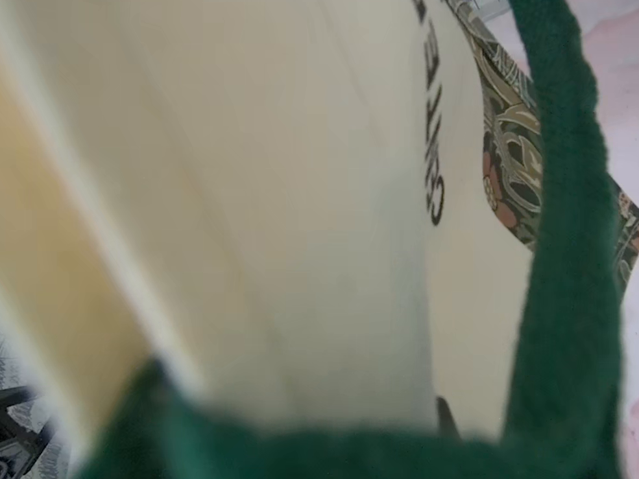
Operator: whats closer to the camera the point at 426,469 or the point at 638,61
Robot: Between the point at 638,61 and the point at 426,469, the nearer to the camera turns out to be the point at 426,469.
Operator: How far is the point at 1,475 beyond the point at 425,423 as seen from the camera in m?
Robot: The depth gap between the point at 425,423 and the farther point at 1,475 is 0.244 meters.
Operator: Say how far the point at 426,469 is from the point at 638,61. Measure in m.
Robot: The distance of the point at 426,469 from the point at 638,61 is about 0.514 meters.
